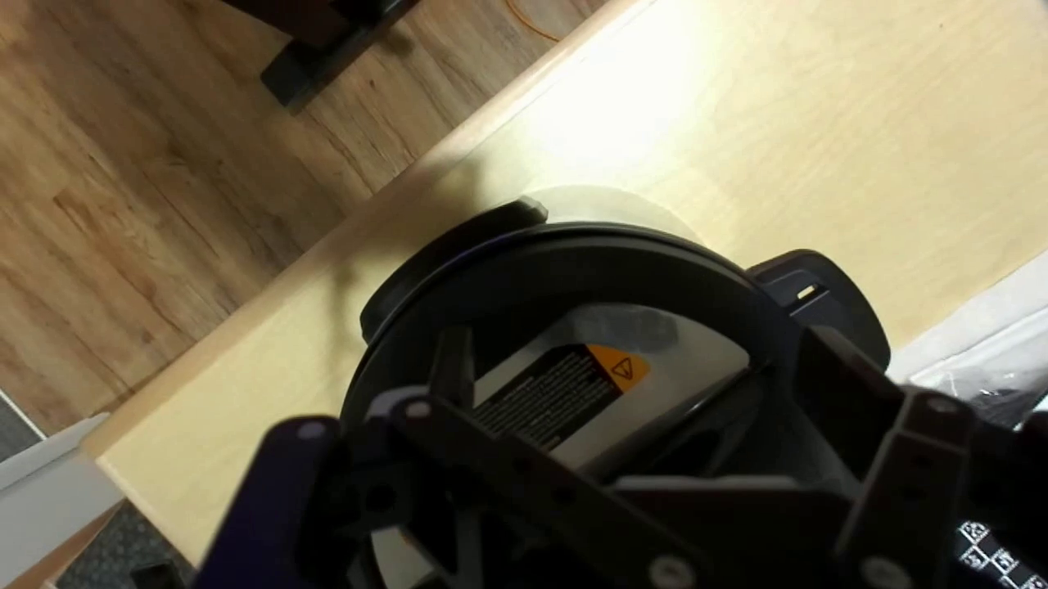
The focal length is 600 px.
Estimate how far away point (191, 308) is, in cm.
138.3
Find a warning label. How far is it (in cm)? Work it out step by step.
Pixel: (580, 375)
Endpoints: (536, 360), (586, 422)
Size in the image = √((586 - 536)² + (422 - 360)²) = 80 px
Physical size ≈ 3.5 cm
Distance = focal length × physical size / size in the image = 600 × 3.5 / 80 = 26.2 cm
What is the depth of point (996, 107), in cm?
47.7
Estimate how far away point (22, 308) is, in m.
1.411
